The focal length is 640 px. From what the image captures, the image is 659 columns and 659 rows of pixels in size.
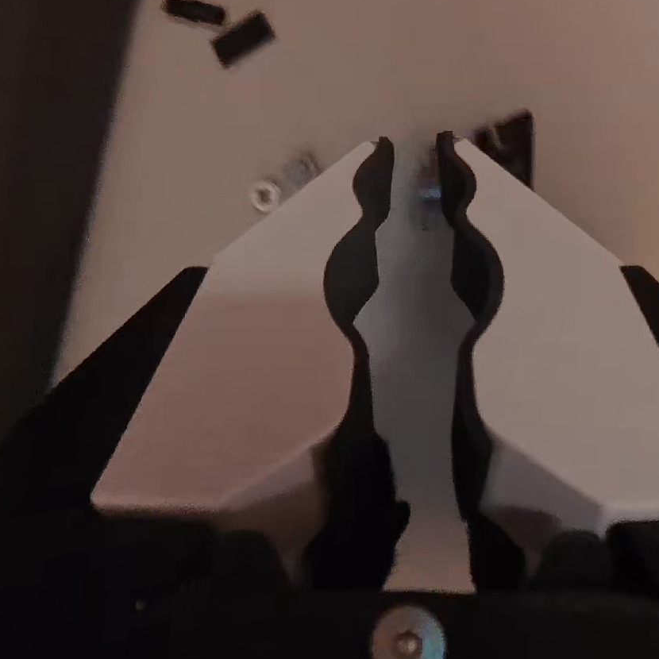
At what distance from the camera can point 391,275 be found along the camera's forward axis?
6.60 inches

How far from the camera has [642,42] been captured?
130 mm

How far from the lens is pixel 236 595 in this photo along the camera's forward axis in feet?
0.20

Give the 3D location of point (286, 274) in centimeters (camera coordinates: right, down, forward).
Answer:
(-0.5, -0.9, 9.4)

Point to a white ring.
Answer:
(264,195)

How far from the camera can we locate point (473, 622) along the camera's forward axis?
5.5 cm

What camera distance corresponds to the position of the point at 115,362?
85mm

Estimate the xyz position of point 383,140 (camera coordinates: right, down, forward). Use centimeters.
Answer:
(1.2, -4.1, 13.1)

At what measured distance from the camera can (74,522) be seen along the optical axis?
70mm

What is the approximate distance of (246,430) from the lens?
2.98 inches

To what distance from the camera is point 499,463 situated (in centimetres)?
7.2
